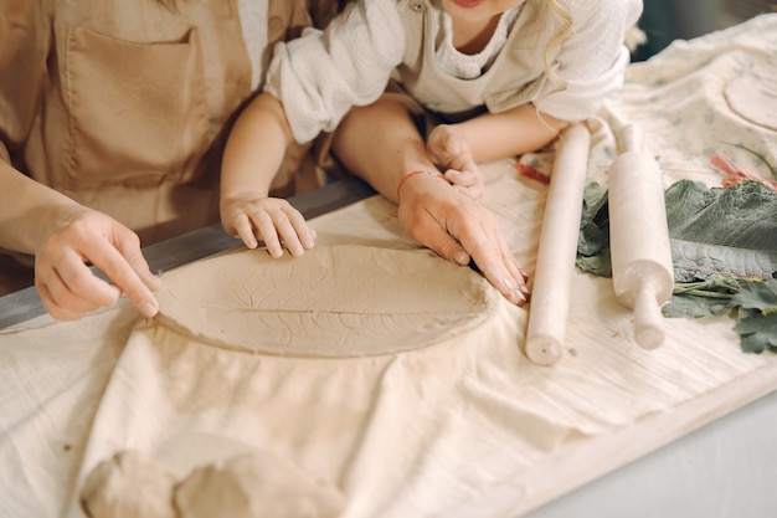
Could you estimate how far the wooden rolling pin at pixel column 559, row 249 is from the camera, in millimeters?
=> about 1456 millimeters
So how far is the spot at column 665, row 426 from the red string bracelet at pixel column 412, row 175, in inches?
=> about 19.4 inches
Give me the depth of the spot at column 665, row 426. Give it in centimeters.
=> about 128.9 centimeters
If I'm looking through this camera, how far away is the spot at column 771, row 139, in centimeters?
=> about 172.9 centimeters
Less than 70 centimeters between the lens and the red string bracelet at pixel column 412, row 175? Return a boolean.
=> false
